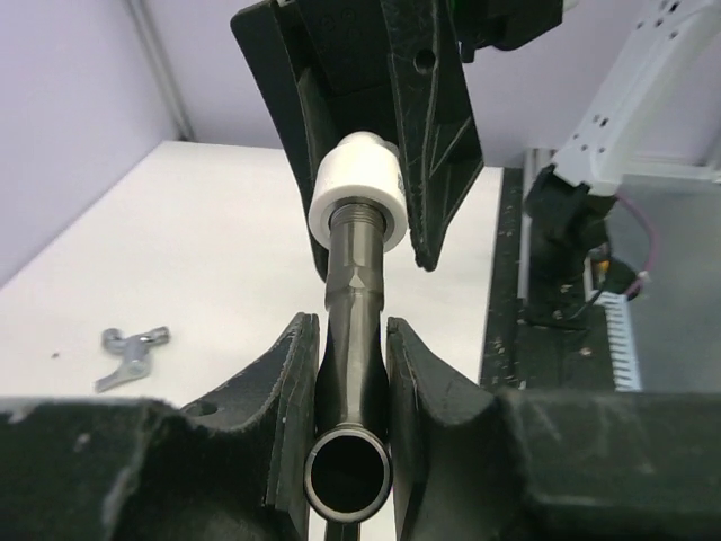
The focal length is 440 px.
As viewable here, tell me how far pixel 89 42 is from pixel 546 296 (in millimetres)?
834

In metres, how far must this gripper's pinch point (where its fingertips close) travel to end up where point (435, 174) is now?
0.078

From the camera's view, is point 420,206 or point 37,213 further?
point 37,213

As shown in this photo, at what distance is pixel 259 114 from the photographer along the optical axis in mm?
911

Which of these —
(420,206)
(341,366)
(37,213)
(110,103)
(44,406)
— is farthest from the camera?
(110,103)

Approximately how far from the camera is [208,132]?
0.976 metres

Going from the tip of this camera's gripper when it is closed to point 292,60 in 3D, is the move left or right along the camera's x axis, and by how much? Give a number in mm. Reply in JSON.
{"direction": "left", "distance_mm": 27}

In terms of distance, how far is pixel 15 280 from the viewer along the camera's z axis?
66.4 centimetres

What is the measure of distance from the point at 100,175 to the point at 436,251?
824 mm

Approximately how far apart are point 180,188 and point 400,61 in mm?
726

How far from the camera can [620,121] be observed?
42.5 centimetres

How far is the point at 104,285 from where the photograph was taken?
2.104ft

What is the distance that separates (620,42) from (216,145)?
0.736m

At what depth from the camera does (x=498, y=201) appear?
28.17 inches

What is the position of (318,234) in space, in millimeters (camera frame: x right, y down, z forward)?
(-17, -15, 171)

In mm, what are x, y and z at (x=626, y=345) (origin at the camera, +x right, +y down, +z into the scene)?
(304, 83, 503)

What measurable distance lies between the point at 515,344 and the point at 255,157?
60.6 cm

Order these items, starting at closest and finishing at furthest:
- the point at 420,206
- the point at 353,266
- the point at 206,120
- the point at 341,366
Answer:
the point at 341,366
the point at 353,266
the point at 420,206
the point at 206,120

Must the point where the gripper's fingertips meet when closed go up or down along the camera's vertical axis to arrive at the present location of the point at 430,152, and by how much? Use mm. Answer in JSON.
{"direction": "up", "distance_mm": 68}

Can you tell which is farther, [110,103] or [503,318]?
[110,103]

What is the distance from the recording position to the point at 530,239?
61.4 cm

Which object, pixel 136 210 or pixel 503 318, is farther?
pixel 136 210

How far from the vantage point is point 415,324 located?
0.550 meters

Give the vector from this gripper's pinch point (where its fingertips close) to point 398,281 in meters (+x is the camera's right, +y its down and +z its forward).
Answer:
(0.053, -0.007, 0.453)

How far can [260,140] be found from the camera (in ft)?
3.132

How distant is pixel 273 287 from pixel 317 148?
43.8 centimetres

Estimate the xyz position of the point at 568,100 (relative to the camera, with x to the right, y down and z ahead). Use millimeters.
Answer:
(345, -287, 733)
